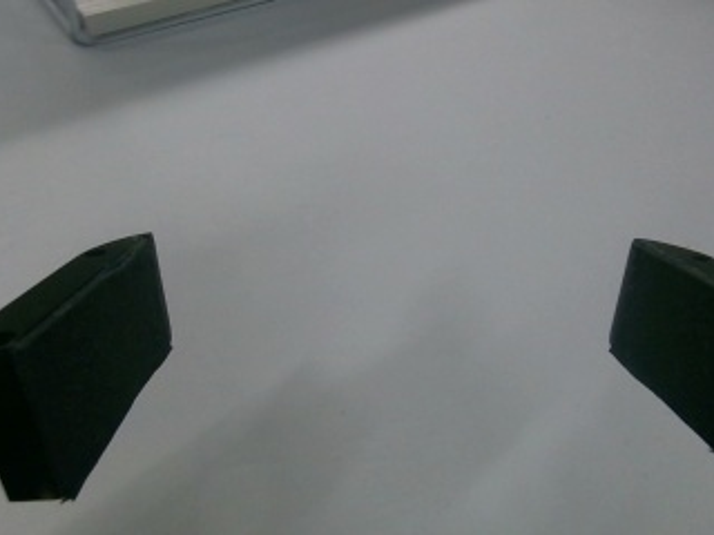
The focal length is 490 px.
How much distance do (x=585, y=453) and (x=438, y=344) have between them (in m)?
0.05

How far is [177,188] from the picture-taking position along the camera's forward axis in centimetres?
17.7

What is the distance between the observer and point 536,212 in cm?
19.7

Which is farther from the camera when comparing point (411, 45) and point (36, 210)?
point (411, 45)

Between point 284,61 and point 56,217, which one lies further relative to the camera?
point 284,61

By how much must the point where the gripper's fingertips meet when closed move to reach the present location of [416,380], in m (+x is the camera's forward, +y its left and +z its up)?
(0.036, -0.008, -0.032)

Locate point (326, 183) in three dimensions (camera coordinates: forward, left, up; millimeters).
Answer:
(189, 12, 33)

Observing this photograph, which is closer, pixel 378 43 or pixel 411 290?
pixel 411 290

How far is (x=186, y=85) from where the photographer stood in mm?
210

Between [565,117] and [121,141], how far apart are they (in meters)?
0.20

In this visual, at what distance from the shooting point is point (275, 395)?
13.8 centimetres

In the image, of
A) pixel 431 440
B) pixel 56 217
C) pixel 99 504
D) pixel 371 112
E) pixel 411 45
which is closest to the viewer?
pixel 99 504

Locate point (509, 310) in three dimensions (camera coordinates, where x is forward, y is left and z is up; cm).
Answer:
(16.7, -5.3, -1.5)

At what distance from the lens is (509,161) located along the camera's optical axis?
21.3cm

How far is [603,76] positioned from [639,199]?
9.3 cm

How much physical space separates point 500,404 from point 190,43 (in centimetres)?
20.9

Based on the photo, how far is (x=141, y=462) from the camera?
12.3 cm

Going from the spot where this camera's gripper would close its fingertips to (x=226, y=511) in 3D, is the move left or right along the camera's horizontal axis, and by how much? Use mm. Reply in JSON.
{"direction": "left", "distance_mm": 42}

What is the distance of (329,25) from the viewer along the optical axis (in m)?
0.25

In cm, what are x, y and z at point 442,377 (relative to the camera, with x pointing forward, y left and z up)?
(14.9, -2.7, -3.4)

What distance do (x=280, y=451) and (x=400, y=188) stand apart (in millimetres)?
110

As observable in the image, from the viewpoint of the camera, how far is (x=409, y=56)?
0.25 meters

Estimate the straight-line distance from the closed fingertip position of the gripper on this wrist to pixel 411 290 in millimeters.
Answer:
56

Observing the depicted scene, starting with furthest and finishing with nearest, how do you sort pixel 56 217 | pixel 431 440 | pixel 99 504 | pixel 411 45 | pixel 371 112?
pixel 411 45, pixel 371 112, pixel 56 217, pixel 431 440, pixel 99 504

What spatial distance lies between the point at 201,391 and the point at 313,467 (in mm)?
38

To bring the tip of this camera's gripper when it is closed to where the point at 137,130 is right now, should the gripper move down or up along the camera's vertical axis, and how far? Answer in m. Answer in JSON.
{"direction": "up", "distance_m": 0.056}

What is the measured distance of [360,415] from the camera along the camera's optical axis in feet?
0.45
